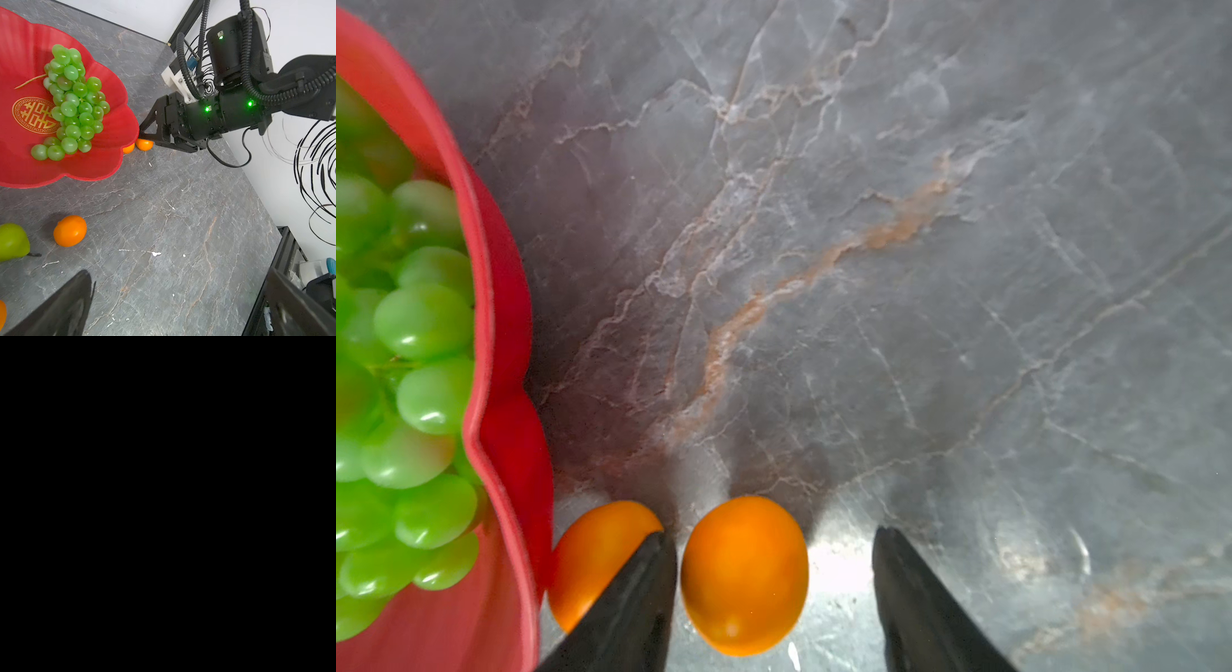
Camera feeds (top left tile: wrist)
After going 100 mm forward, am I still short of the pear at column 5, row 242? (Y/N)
N.
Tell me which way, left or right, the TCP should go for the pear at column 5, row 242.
Left.
